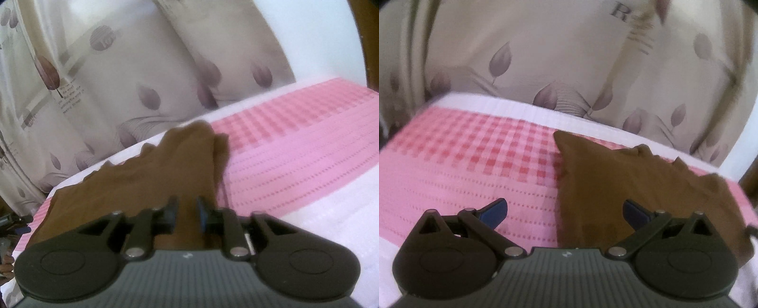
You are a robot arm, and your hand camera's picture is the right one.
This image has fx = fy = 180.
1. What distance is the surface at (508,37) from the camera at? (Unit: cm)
31.4 centimetres.
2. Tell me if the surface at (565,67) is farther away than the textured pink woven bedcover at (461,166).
Yes.
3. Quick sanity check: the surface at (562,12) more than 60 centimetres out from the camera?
No.
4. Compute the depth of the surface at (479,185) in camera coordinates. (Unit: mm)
205 millimetres.
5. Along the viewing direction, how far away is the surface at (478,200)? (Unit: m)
0.189 metres.
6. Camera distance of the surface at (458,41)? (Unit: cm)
27.2 centimetres.
